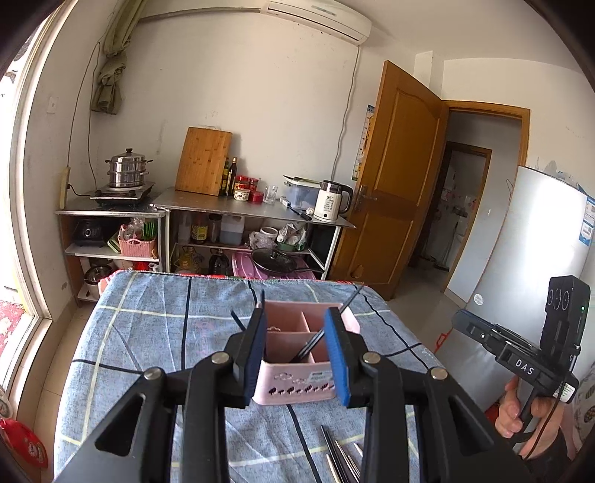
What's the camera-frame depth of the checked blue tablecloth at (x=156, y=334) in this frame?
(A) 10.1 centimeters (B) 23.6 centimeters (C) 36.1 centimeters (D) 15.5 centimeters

C

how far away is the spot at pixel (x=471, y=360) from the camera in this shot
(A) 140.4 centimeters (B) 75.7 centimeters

B

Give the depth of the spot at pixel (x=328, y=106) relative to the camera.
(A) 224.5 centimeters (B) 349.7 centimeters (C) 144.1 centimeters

C

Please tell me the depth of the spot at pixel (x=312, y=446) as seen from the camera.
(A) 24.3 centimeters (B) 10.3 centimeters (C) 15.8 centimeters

A

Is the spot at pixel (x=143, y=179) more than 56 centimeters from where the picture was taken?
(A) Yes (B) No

A

